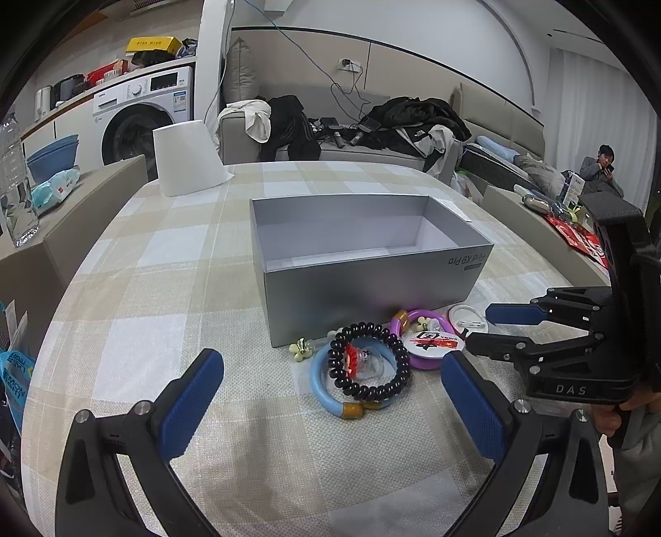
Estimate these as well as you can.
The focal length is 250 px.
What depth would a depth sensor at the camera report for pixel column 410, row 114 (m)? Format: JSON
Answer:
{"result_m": 1.207}
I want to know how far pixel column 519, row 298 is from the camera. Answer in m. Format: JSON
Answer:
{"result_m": 0.231}
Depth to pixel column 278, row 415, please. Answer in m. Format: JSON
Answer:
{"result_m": 0.127}
